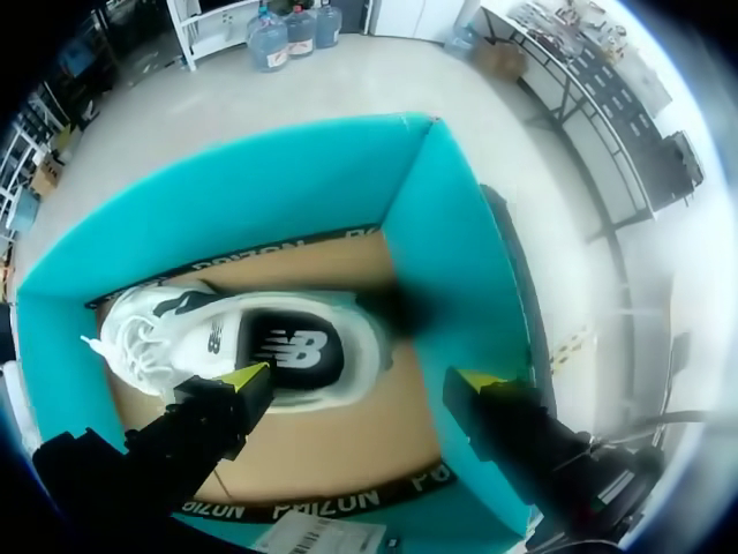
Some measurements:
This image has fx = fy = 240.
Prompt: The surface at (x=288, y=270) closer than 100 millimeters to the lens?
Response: nope

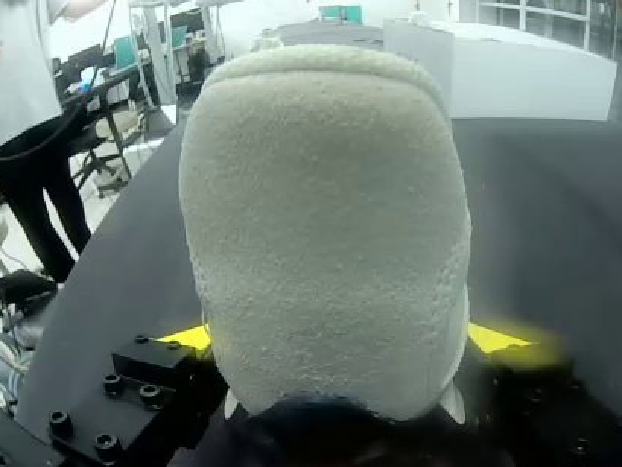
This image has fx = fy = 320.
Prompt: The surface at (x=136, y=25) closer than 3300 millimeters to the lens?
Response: yep

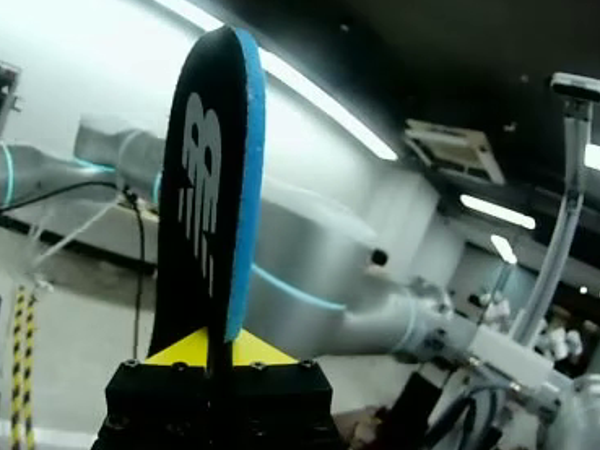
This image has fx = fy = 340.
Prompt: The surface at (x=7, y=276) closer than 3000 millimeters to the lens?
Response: yep

